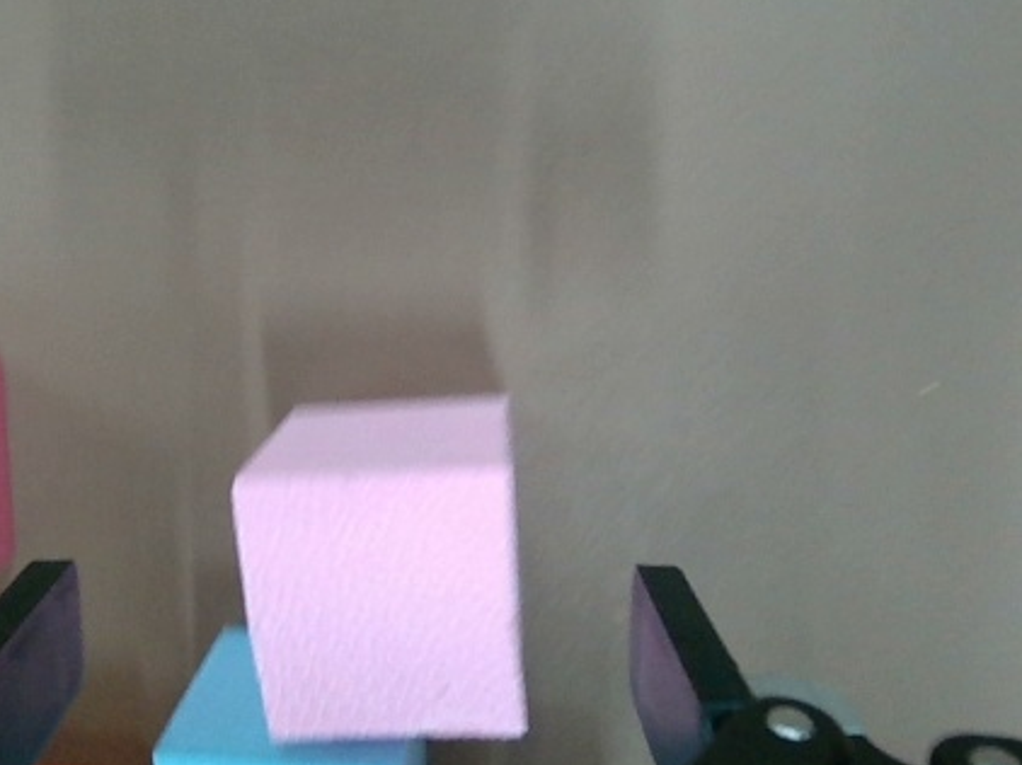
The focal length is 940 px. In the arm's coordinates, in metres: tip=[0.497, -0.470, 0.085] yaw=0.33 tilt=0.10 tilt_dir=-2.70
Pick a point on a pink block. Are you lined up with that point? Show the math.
Pink block: pixel (376, 567)
Where the gripper would land: (382, 540)
Gap right in the image: about -0.002 m
Gap up in the image: about -0.006 m
Image right, in the arm's axes = (cos(yaw), sin(yaw)) = (cos(0.33), sin(0.33)) = (0.946, 0.324)
Image up, in the arm's axes = (-sin(yaw), cos(yaw)) = (-0.324, 0.946)
Move = gap right * image right + gap up * image up = -0.002 * (0.946, 0.324) + (-0.006) * (-0.324, 0.946) = (0.000, -0.006) m
Target = tip + move = (0.497, -0.470) + (0.000, -0.006) = (0.497, -0.476) m
Distance to move = sqrt(0.000^2 + (-0.006)^2) = 0.006 m
Lined up (within 0.02 m)? 0.006 < 0.02, so yes
